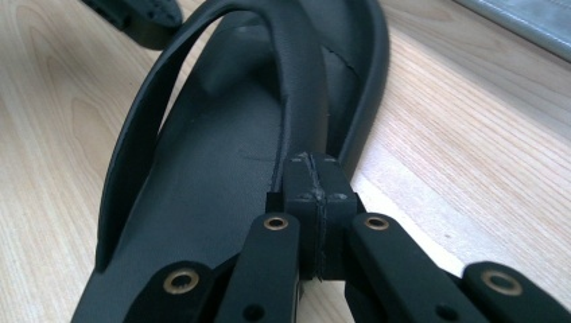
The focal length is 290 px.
| depth at the spot at <151, 237> | 14.7 centimetres |
| greater camera distance (the spot at <15, 102>, the spot at <354, 102>) | The spot at <15, 102> |
| lens-to-spot at <27, 51> distance | 24.8 centimetres |
| the spot at <127, 53> camera depth | 22.6 centimetres |
| sensor-to-spot at <57, 308> distance | 16.2 centimetres |
| range the spot at <396, 53> to the spot at <57, 308> | 24.8 centimetres |
| measured distance the spot at <151, 237> to the spot at <127, 53> | 15.6 centimetres |
